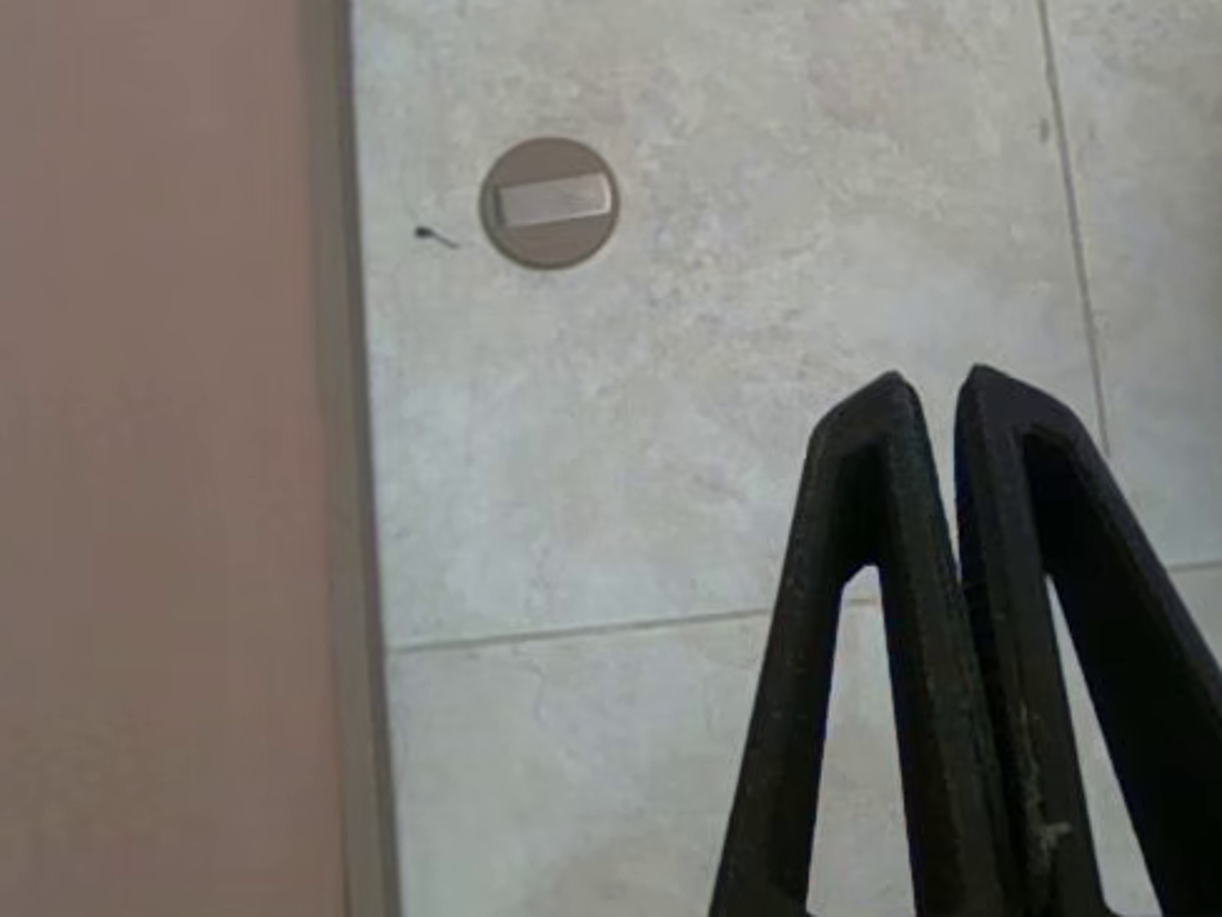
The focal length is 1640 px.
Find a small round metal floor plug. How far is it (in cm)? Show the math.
Position in the image: (544, 186)
Opposite edges: (482, 202), (617, 202)
Apparent span = 617 - 482 = 135 px
Actual span ≈ 5.8 cm
Distance from the camera = focal length * actual span / apparent span = 1640 * 5.8 / 135 = 70.5 cm
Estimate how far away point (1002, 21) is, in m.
0.728
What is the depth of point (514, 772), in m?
0.642
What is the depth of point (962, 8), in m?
0.729
